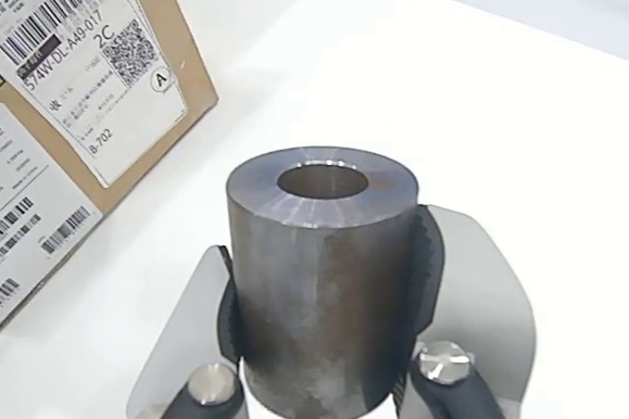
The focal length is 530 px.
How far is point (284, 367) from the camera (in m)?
0.10
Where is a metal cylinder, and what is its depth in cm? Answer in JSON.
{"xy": [317, 220], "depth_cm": 8.9}
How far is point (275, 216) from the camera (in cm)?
9.1
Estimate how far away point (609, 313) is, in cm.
24.1
